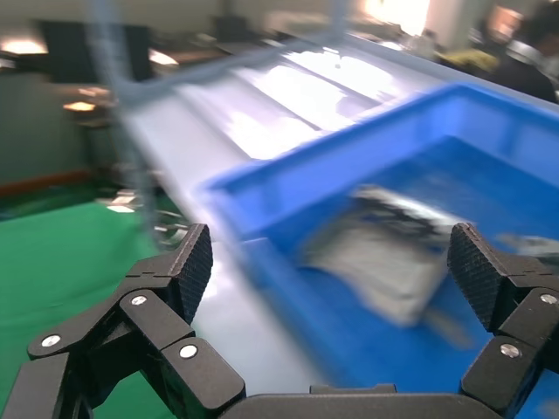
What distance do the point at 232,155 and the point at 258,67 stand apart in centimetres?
29.3

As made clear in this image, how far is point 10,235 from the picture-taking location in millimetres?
762

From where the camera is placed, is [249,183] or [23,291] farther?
[23,291]

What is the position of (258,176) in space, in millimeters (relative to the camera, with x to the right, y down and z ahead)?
(-19, -31, 371)

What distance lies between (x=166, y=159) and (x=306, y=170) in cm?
19.6

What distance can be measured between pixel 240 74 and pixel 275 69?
0.219 feet

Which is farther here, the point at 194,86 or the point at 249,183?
the point at 194,86

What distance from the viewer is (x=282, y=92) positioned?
25.24 inches

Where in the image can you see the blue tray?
(497, 158)

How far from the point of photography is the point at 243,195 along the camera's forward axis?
1.208 feet

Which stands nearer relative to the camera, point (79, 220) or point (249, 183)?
point (249, 183)

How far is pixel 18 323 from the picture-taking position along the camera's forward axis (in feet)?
2.00

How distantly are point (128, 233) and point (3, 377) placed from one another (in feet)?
1.05

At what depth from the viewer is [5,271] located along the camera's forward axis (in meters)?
0.69

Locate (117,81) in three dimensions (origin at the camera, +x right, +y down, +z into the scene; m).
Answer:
(-0.262, -0.208, 0.642)

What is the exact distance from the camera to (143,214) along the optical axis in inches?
32.56

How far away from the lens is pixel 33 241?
75.6 centimetres

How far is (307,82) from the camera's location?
0.67 m
